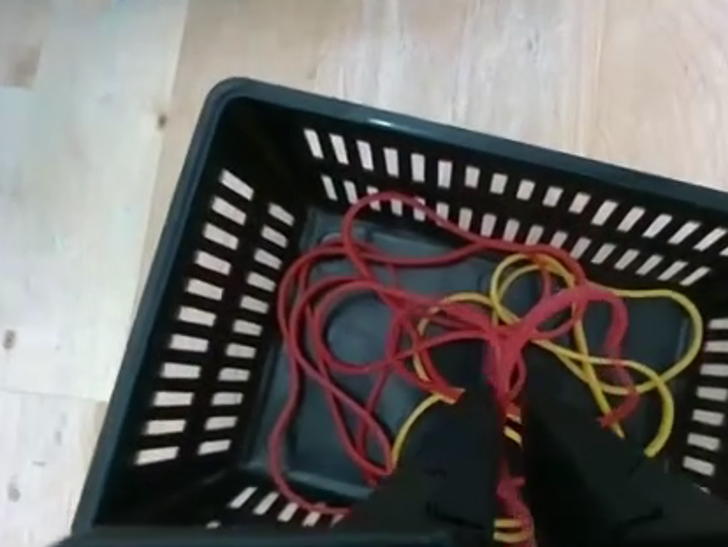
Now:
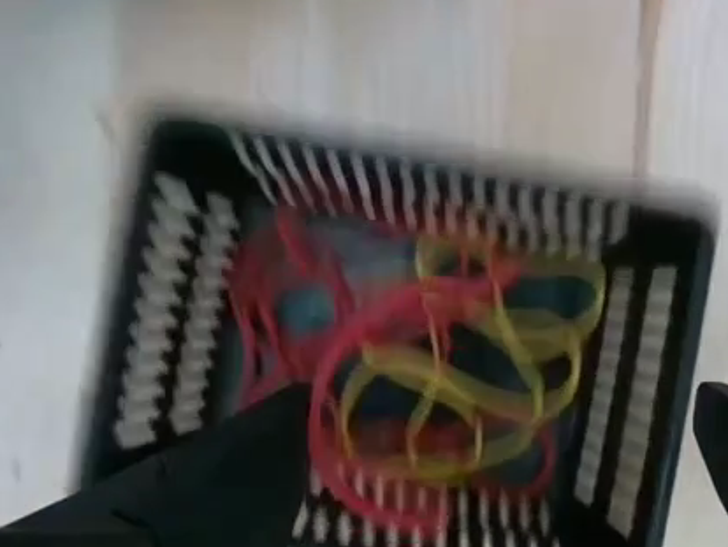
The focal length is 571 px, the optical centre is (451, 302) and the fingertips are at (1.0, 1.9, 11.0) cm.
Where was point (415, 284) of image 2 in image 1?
[487, 303]
